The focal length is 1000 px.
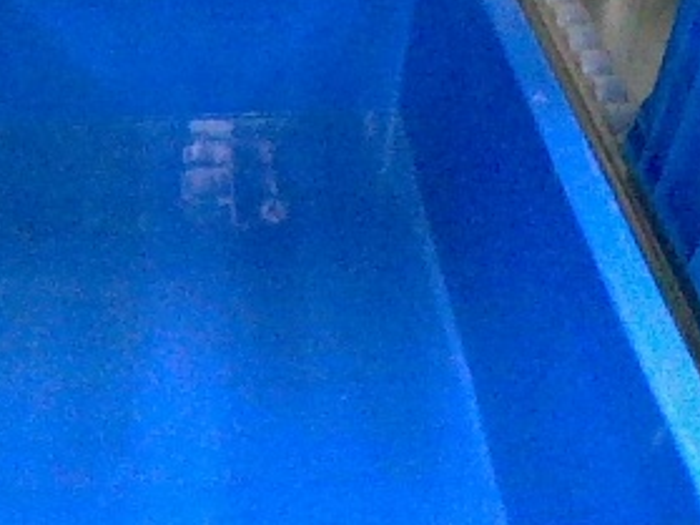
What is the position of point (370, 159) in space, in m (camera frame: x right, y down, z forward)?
(0.013, -0.073, 0.714)

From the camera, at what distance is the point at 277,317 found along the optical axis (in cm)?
59.0

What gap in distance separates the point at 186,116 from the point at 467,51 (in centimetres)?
23.9

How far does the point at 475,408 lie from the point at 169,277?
0.658ft

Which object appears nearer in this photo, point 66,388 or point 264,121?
point 66,388

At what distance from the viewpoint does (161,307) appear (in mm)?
589

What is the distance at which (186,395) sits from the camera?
1.773 ft

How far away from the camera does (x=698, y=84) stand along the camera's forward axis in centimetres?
57.9

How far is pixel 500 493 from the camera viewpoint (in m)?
0.500

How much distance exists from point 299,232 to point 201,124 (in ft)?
0.472

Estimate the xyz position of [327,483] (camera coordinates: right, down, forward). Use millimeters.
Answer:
(-12, 110, 504)

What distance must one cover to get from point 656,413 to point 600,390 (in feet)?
0.142

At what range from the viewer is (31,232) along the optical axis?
631mm

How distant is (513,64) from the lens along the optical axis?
50.4cm

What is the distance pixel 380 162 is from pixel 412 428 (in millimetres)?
238

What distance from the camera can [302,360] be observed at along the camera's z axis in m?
0.565

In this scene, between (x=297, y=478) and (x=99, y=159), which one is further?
(x=99, y=159)

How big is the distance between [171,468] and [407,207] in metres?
0.255

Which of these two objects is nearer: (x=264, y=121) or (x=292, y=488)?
(x=292, y=488)

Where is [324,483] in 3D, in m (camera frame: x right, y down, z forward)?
(-0.013, 0.110, 0.504)

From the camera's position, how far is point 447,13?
61.8 cm
